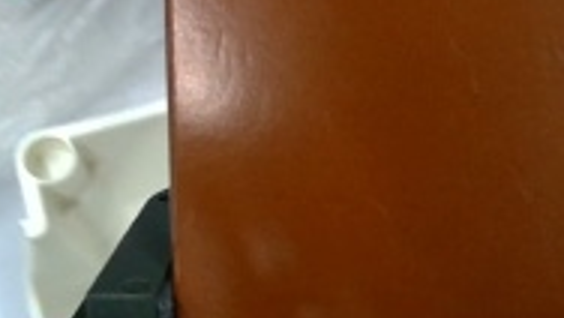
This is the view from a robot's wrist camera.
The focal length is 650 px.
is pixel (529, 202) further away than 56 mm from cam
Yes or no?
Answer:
Yes
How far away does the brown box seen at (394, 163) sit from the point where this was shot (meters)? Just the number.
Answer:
0.07
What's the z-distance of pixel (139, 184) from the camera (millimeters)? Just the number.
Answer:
277
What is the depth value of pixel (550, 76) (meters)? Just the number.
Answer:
0.07
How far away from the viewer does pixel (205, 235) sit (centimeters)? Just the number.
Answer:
7
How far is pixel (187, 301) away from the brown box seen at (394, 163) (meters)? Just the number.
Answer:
0.03
